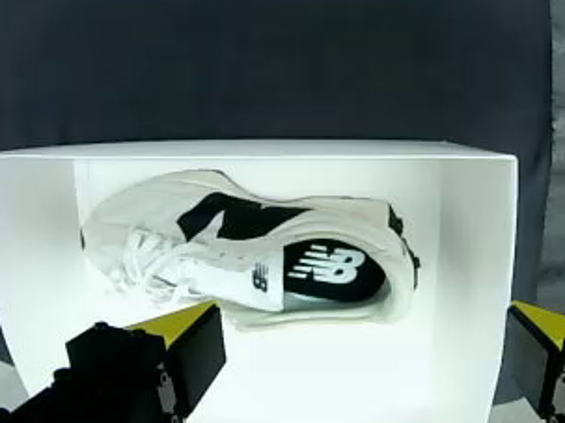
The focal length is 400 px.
* **nearer to lens (pixel <220, 235> / pixel <200, 418>):** Pixel <220, 235>
* **measured distance pixel <200, 418> to pixel <392, 105>:** 399 millimeters
* **estimated depth of pixel <392, 105>:** 327 millimeters
* **pixel <491, 110> depth value:** 317 millimeters
* **distance camera to pixel <127, 15>:** 334 millimeters
